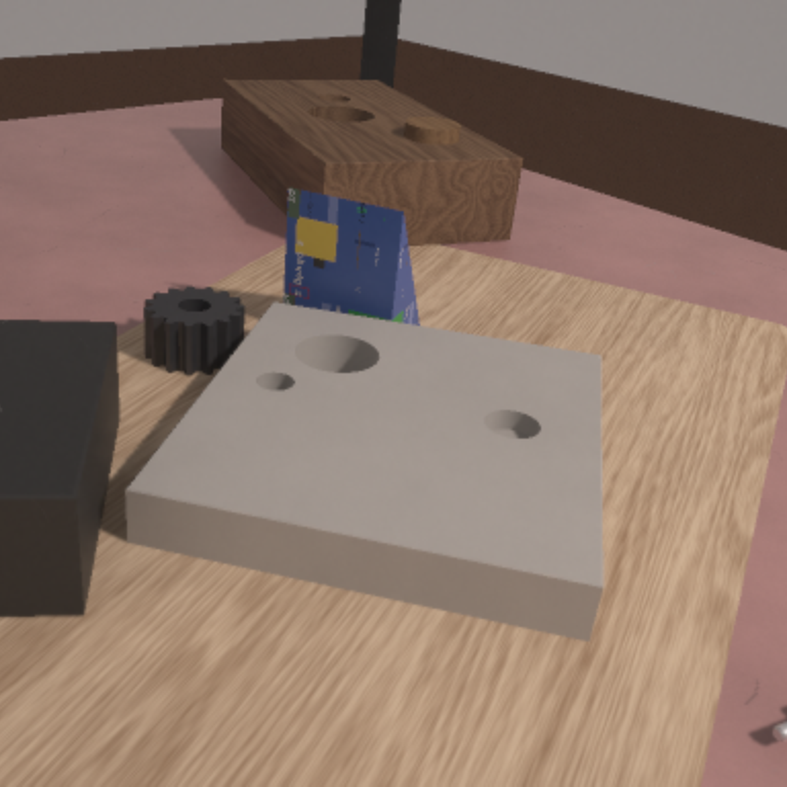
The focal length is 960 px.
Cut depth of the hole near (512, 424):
0.7 cm
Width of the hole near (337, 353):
2.9 cm
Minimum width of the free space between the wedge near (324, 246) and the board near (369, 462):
0.4 cm
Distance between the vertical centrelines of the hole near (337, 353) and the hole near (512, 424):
6.8 cm
